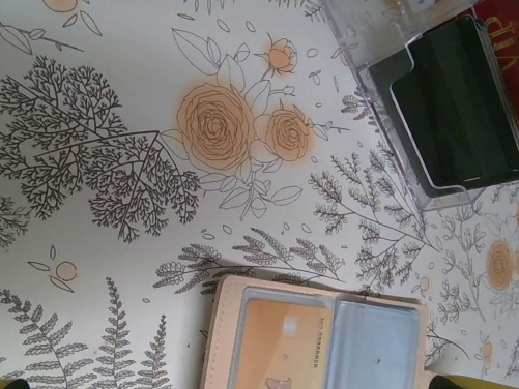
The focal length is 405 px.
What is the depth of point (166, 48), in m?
0.17
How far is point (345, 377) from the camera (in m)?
0.21
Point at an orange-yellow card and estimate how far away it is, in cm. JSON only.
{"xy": [275, 388], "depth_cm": 18.7}
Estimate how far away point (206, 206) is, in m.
0.18
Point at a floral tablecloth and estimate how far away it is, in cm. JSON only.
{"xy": [94, 124], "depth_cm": 15.6}
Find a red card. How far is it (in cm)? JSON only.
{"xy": [513, 43], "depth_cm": 19.8}
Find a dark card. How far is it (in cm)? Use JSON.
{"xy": [456, 108], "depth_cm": 21.6}
